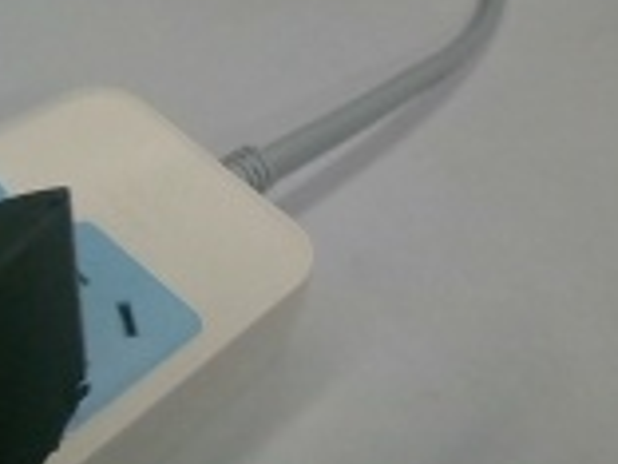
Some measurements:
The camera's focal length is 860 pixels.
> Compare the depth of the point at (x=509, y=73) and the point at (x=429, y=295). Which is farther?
The point at (x=509, y=73).
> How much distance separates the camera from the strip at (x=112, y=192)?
About 18.2 cm.
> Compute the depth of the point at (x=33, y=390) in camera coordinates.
About 8.5 cm.
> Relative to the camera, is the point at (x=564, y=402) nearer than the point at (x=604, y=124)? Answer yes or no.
Yes.
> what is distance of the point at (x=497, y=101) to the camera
About 27.7 cm.
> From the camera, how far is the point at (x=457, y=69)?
About 28.3 cm.
